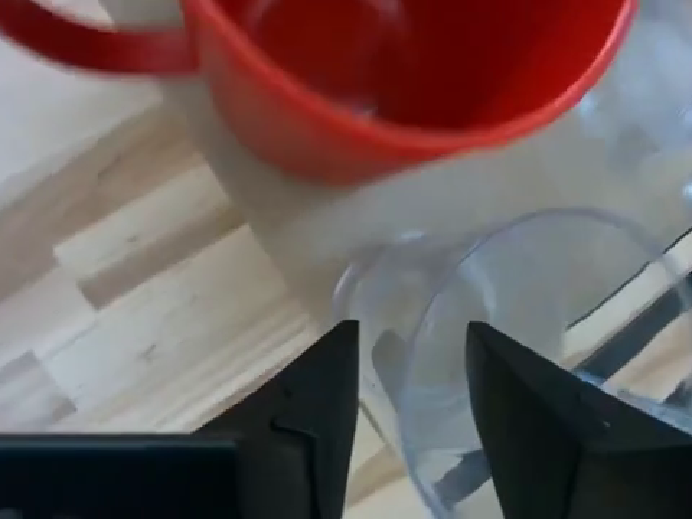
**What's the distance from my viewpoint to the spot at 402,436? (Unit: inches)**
Depth: 7.1 inches.

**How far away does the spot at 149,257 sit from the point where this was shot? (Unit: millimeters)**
Its depth is about 293 millimeters.

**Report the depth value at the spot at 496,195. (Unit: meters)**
Approximately 0.182 meters.

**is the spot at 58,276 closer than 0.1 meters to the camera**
No.

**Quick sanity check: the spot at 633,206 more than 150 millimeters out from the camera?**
Yes.

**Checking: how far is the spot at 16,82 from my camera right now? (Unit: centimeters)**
Approximately 27.3 centimeters.

